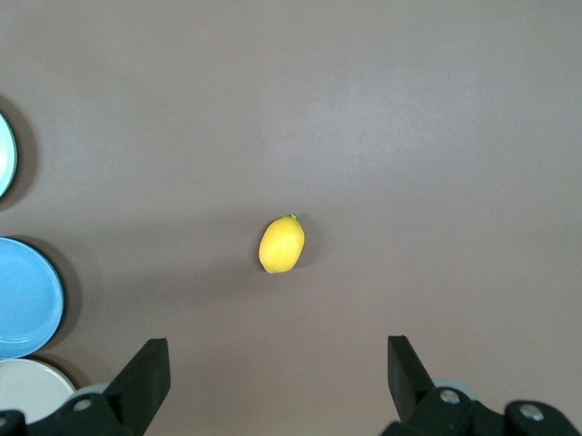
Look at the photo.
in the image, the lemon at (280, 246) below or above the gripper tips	above
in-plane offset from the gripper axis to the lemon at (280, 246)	1.8 cm to the left; 3.8 cm down
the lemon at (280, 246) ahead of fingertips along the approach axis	36.0 cm
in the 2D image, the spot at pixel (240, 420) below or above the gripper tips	below
